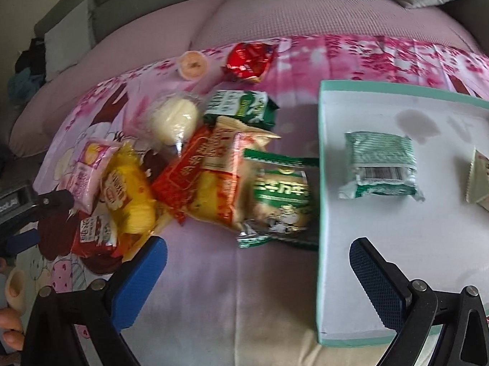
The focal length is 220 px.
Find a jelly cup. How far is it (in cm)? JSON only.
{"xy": [192, 64], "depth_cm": 29.7}
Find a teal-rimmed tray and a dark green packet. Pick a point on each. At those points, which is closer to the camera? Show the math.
Teal-rimmed tray: pixel (384, 243), depth ≈ 14.7 cm
Dark green packet: pixel (239, 107), depth ≈ 21.5 cm
Compare the depths: 14.7 < 21.5
Answer: teal-rimmed tray
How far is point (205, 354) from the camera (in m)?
0.13
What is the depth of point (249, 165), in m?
0.17
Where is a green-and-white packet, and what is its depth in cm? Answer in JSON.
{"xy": [281, 203], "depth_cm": 15.9}
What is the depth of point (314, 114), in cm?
22.6
